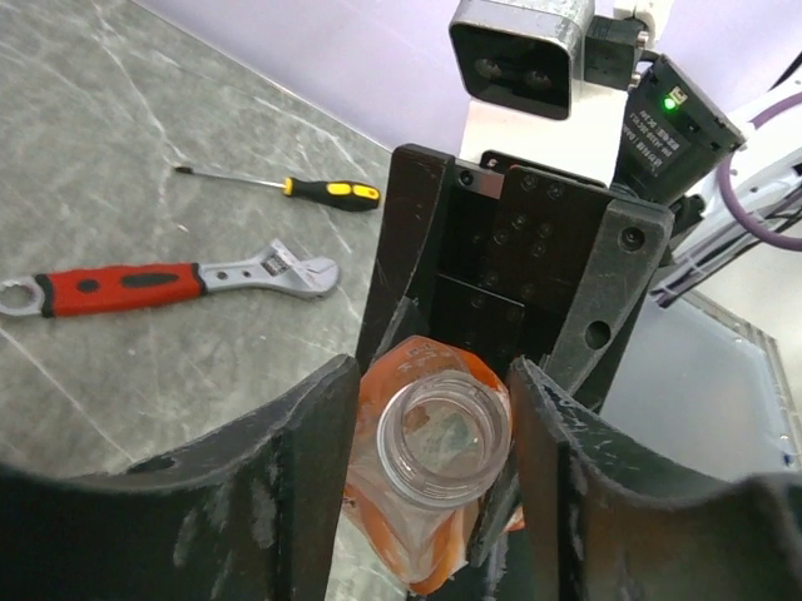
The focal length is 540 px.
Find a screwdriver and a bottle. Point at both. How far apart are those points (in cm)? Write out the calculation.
Screwdriver: at (352, 197), depth ≈ 57.0 cm
Bottle: at (432, 431), depth ≈ 14.2 cm
Offset in the image plane ≈ 17.8 cm
Depth offset = 57.0 − 14.2 = 42.8 cm
Distance = √(offset in the image plane² + depth offset²) = √(17.8² + 42.8²) = 46.4 cm
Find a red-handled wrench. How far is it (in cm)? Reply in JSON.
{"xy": [72, 293], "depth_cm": 37.9}
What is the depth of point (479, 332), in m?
0.211
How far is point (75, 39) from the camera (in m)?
0.529
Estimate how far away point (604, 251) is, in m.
0.175
